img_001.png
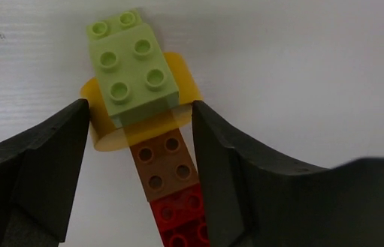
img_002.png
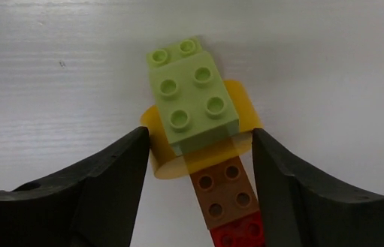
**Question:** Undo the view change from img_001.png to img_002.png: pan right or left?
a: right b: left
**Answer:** a: right

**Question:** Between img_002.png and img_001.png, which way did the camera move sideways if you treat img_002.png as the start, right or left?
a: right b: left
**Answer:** a: right

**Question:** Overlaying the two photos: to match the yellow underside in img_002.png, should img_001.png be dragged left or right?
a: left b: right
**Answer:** b: right

